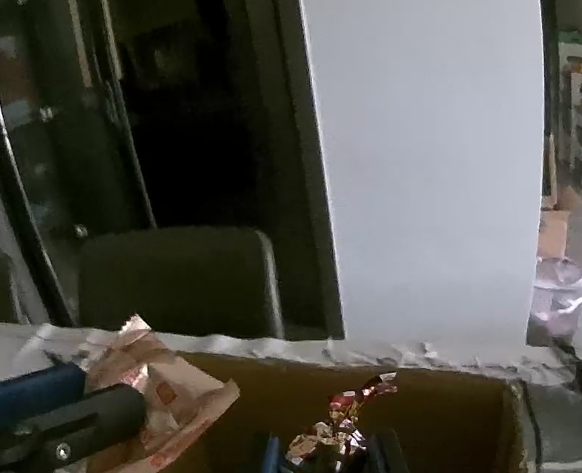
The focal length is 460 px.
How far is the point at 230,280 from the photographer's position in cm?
60.7

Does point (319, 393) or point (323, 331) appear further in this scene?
point (323, 331)

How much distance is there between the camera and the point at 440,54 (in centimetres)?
103.0

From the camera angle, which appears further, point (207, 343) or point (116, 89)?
point (116, 89)

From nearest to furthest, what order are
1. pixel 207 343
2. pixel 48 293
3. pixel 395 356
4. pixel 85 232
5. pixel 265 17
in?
1. pixel 395 356
2. pixel 207 343
3. pixel 265 17
4. pixel 85 232
5. pixel 48 293

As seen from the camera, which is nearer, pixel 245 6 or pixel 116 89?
pixel 245 6

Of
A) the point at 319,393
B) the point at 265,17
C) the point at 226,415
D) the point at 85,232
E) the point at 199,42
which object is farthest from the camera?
the point at 85,232

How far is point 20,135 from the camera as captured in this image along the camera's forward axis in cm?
163.0

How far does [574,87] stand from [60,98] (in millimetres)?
3210

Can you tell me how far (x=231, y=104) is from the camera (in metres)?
1.437

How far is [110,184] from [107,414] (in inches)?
64.00

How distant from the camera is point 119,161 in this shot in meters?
1.552

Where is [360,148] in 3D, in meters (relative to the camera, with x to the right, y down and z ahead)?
(0.180, -0.235, 1.189)

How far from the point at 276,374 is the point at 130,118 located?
1429mm

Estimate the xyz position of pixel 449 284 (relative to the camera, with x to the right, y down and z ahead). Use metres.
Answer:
(0.464, 0.132, 1.283)

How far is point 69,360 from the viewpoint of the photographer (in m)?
0.580

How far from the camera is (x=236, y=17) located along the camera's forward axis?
1.319 metres

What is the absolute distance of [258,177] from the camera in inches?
59.55

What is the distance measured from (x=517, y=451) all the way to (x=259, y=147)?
4.461 ft

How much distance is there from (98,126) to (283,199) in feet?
2.375

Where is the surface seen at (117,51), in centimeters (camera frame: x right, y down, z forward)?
(-58.9, -65.1, 140.0)

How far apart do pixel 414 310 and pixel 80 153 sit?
1.317 m

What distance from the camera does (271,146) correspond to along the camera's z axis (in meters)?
1.448
